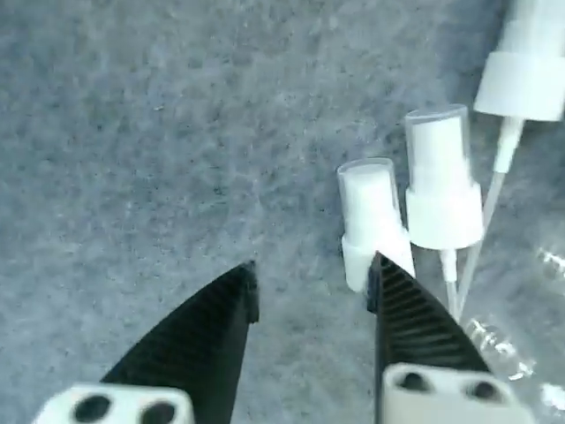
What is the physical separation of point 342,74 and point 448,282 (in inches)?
3.29

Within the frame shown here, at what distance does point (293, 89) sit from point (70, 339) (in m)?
0.134

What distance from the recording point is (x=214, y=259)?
0.482 ft

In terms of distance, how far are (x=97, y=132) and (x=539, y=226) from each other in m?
0.152

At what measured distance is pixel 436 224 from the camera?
4.76 inches

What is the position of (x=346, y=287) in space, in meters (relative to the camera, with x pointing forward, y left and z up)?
(0.149, -0.024, -0.029)

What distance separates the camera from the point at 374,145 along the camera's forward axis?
0.129 m

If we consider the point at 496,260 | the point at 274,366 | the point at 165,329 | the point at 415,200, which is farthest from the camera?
the point at 274,366

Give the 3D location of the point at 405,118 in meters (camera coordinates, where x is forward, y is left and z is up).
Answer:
(0.125, -0.039, 0.029)

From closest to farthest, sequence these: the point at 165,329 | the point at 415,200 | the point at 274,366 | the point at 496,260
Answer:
the point at 165,329 < the point at 415,200 < the point at 496,260 < the point at 274,366

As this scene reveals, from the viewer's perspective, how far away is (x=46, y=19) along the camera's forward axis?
0.392ft

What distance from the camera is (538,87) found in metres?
0.103

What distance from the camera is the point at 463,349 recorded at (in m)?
0.085

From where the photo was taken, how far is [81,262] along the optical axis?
150 millimetres

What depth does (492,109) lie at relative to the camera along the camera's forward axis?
11.1 centimetres

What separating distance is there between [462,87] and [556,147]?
37 millimetres

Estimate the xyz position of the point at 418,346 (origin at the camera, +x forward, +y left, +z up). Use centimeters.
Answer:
(8.6, -3.0, -2.9)

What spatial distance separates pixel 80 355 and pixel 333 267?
0.112 meters

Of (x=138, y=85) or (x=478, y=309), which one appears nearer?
(x=138, y=85)

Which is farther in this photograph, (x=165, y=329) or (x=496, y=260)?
(x=496, y=260)

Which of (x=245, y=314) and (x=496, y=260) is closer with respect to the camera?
(x=245, y=314)

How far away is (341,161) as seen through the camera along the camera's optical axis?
131 millimetres

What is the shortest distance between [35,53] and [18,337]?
11.4 cm
